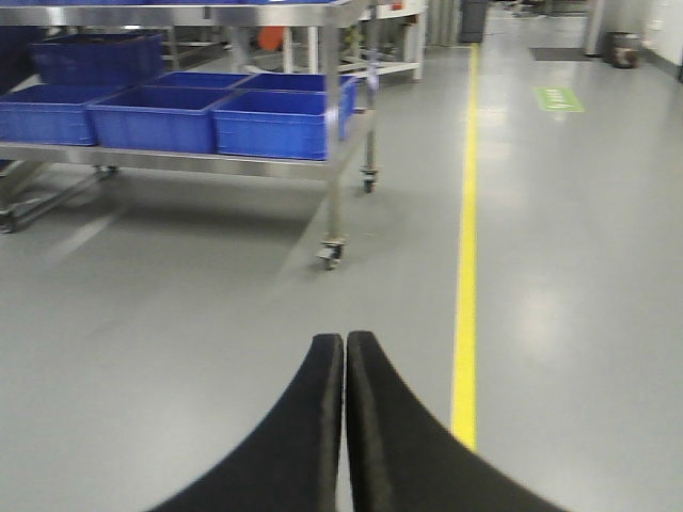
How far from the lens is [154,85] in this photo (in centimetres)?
228.9

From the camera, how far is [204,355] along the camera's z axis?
4.338 feet

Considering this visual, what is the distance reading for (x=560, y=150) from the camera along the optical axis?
3.06m

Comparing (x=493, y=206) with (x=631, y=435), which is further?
(x=493, y=206)

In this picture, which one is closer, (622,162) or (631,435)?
(631,435)

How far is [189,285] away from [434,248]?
0.97 m

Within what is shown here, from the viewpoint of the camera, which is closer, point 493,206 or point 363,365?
point 363,365

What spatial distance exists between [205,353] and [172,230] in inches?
42.26

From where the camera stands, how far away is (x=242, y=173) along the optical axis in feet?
6.29

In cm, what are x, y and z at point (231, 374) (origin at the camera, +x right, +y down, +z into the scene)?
(-26.0, 32.3, 125.9)

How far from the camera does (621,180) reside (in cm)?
265.3

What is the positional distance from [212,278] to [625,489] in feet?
3.91

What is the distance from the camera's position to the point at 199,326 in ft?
4.68

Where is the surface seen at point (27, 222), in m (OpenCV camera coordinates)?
(-1.395, -0.075, 2.373)

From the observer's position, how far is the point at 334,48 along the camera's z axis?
1634mm

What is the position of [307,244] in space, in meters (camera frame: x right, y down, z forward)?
(-0.114, 0.020, 1.837)

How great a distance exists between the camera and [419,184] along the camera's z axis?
8.774 feet

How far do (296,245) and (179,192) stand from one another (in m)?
1.08

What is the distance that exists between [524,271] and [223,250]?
107.1cm

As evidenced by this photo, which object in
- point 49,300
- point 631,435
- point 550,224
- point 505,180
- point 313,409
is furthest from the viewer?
point 505,180

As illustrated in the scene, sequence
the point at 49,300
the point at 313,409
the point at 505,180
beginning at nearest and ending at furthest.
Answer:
the point at 313,409 < the point at 49,300 < the point at 505,180

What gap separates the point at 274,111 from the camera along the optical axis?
2168 millimetres

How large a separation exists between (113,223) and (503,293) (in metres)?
1.67
